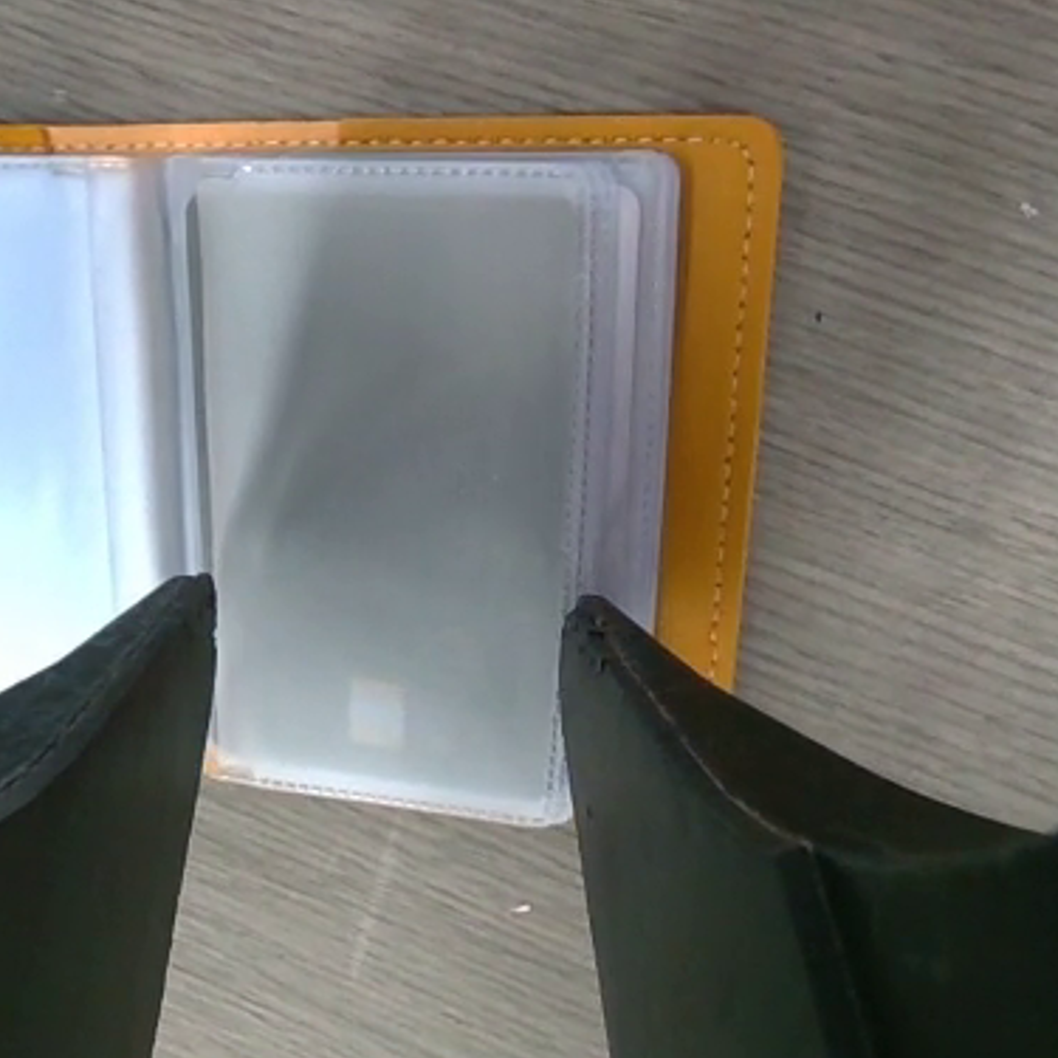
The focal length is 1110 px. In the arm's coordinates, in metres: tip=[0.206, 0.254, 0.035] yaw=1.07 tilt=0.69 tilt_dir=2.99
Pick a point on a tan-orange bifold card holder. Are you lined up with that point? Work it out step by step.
Tan-orange bifold card holder: at (413, 379)
Going straight down, the gripper lands at: (402, 592)
Offset right in the picture ≈ 0.002 m
Offset up in the picture ≈ 0.030 m
Picture right, in the arm's axes = (cos(yaw), sin(yaw)) = (cos(1.07), sin(1.07)) = (0.480, 0.877)
Picture up, in the arm's axes = (-sin(yaw), cos(yaw)) = (-0.877, 0.480)
Move = offset right × picture right + offset up × picture up = 0.002 × (0.480, 0.877) + 0.030 × (-0.877, 0.480) = (-0.025, 0.016) m
New position = tip + move = (0.206, 0.254) + (-0.025, 0.016) = (0.181, 0.270) m
Distance to move = √((-0.025)² + 0.016²) = 0.030 m
Lined up (within 0.02 m)? 0.030 ≥ 0.02, so no
